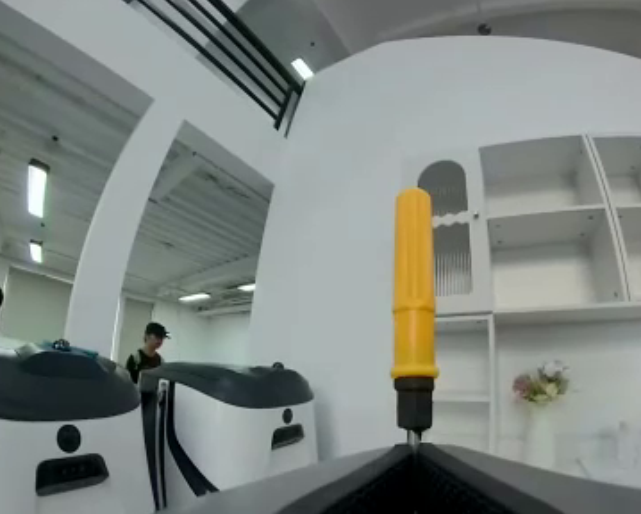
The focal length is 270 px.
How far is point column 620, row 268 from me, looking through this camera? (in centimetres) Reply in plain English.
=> The range from the camera to point column 620, row 268 is 44 cm.
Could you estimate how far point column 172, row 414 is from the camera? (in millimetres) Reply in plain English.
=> From where the picture was taken, point column 172, row 414 is about 777 mm away.
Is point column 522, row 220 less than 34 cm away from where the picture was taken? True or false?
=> false
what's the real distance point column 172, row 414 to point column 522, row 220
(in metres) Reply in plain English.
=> distance from point column 172, row 414 to point column 522, row 220 is roughly 1.29 m
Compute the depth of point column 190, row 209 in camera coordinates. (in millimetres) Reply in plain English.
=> Looking through the camera, point column 190, row 209 is about 2887 mm away.
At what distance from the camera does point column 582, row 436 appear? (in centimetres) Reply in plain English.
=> The distance between the lens and point column 582, row 436 is 46 cm.
